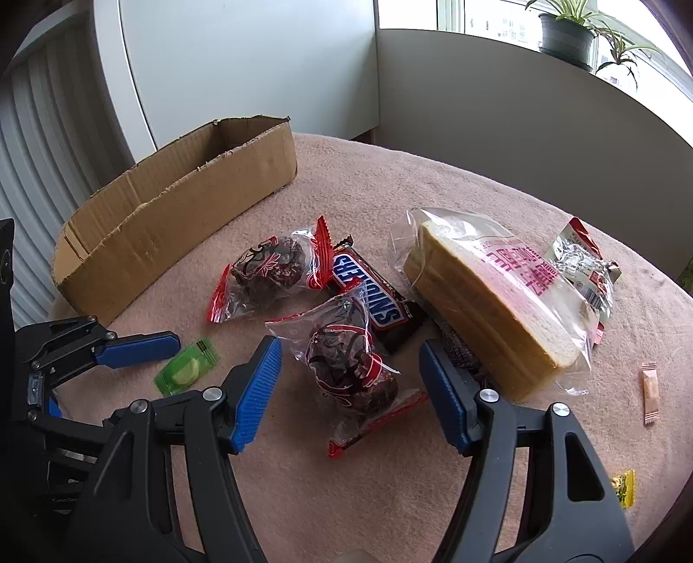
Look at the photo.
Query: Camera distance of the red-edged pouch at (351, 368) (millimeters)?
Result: approx. 100 mm
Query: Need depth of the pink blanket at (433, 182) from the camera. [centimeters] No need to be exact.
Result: approx. 24 cm
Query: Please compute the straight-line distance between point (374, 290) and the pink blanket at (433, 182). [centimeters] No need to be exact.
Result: approx. 16 cm
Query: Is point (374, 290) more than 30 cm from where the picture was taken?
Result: no
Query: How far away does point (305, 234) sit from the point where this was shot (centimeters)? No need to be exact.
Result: approx. 16 cm
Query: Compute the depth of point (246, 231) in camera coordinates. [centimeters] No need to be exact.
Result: approx. 21 cm
